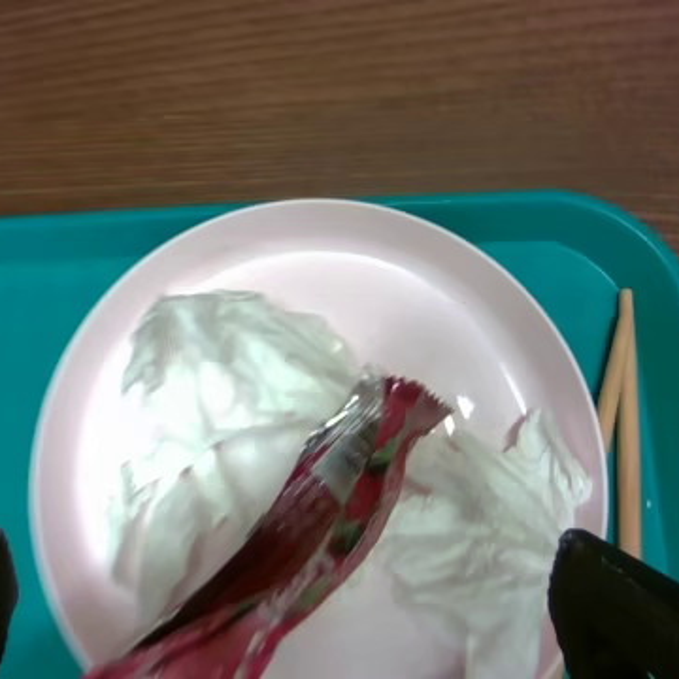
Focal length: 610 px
how much do we translate the arm in the plane at right angles to the fingers to target the large plate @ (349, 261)
Report lengths in cm. Count right and down as positive.
=> 2.5, -0.3
After a 6 centimeters push forward along its pointing axis, is the end effector still shy of the large plate? Answer yes or no.
=> Yes
